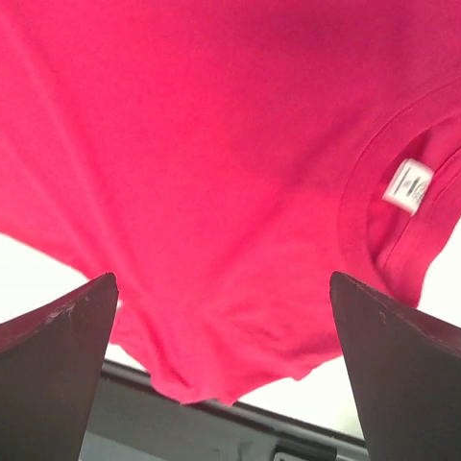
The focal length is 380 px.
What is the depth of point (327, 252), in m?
0.279
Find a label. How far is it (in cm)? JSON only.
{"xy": [409, 185], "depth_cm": 22.4}
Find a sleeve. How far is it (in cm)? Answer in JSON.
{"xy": [206, 365], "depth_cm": 38.4}
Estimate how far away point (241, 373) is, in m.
0.371
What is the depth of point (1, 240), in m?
0.386
